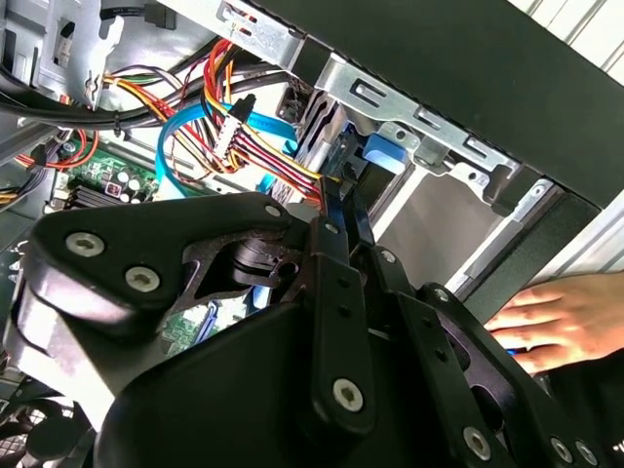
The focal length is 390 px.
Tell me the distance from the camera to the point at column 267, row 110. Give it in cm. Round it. 29
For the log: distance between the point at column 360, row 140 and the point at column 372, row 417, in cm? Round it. 11
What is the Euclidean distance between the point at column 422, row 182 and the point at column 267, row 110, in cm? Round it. 13
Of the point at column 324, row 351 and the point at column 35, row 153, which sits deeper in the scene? point at column 35, row 153
